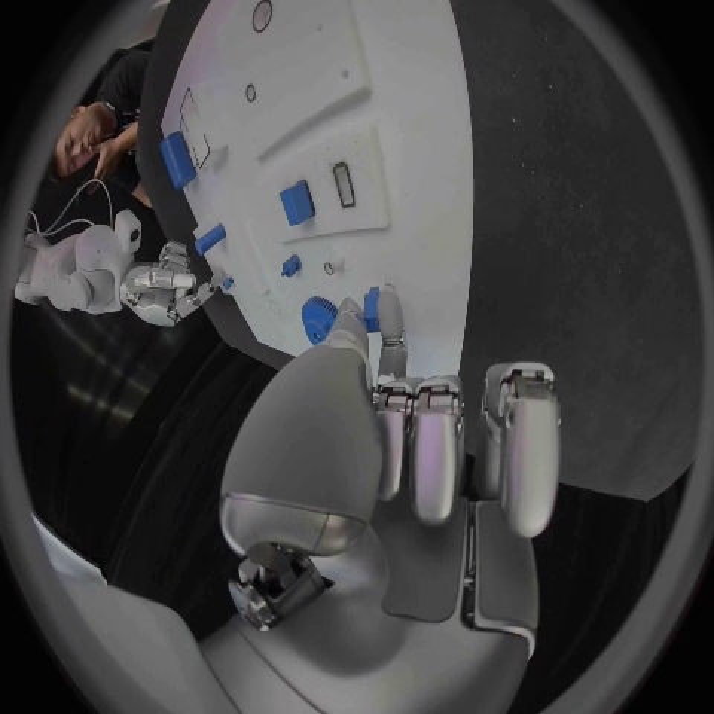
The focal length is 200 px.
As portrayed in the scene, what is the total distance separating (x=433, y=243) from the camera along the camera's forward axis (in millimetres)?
114

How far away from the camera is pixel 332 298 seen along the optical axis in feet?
0.644

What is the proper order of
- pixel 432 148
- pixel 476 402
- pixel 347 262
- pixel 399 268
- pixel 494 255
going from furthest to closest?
pixel 476 402 → pixel 347 262 → pixel 399 268 → pixel 494 255 → pixel 432 148

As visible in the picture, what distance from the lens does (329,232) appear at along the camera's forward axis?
140 millimetres

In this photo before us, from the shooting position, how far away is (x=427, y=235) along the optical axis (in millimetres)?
113

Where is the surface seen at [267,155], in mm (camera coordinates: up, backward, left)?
(132, -123, 76)

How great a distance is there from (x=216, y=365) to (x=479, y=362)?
4.196ft

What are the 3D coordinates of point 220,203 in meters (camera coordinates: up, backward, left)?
(0.153, -0.186, 0.172)

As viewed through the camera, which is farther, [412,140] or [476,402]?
[476,402]

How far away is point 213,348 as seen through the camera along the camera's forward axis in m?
1.058

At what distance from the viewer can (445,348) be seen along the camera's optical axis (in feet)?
0.528

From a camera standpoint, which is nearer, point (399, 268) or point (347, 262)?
point (399, 268)

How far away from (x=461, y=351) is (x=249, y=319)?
1.170 feet

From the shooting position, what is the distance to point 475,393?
0.175m

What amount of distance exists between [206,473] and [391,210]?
1077 mm

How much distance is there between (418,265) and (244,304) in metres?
0.309

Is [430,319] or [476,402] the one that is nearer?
[430,319]

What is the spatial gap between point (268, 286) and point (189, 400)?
3.636 ft

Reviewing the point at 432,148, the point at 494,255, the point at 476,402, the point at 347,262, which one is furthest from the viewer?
the point at 476,402

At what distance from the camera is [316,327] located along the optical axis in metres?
0.210

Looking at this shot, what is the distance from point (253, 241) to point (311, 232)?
0.332 feet

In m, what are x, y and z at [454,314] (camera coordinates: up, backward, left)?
(0.025, -0.137, -0.069)

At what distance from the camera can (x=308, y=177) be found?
4.56 inches
